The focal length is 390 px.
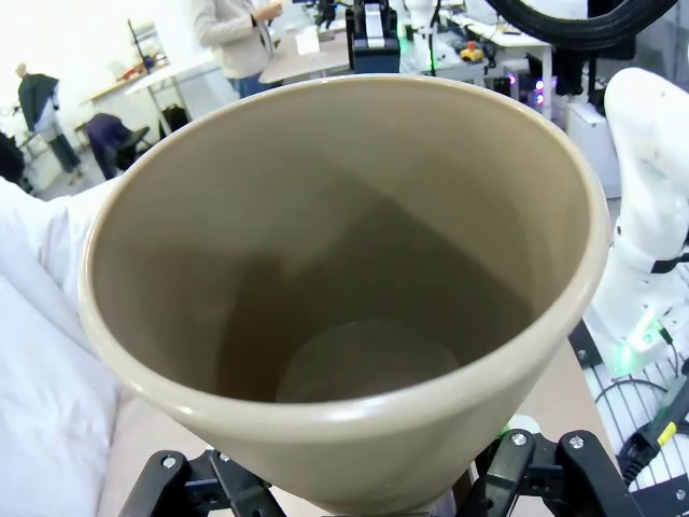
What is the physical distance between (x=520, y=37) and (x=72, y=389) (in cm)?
208.0

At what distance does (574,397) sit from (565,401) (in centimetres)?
1.1

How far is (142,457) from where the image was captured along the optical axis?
40.5 centimetres

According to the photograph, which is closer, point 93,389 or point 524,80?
point 93,389

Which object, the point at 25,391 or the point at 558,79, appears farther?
the point at 558,79

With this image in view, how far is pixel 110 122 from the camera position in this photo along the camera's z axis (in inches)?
117.15

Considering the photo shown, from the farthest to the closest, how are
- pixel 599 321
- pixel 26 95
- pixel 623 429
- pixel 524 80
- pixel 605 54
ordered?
pixel 26 95, pixel 524 80, pixel 605 54, pixel 599 321, pixel 623 429

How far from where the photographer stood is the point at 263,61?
1.752 metres

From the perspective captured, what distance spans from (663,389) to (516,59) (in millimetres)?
2458

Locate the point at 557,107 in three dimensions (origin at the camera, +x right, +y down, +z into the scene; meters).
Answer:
(1.219, -0.902, 1.891)

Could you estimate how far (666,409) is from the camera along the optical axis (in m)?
0.388

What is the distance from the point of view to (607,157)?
5.485ft

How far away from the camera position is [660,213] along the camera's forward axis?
38.2 centimetres

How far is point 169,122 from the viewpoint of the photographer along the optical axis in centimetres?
332.4

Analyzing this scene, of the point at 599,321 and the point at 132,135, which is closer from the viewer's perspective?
the point at 599,321

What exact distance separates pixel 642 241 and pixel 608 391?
23.1 cm

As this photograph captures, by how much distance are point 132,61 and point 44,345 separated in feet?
14.397

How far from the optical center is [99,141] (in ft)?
9.127

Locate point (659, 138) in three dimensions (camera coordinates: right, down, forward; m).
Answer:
(0.363, -0.145, 0.329)

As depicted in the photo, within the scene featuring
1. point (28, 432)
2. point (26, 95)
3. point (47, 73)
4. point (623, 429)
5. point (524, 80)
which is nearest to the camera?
point (28, 432)

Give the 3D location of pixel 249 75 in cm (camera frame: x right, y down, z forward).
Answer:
(-47.2, -93.8, 175.7)

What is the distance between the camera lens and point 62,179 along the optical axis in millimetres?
4009

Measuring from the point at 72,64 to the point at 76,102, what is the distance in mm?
543
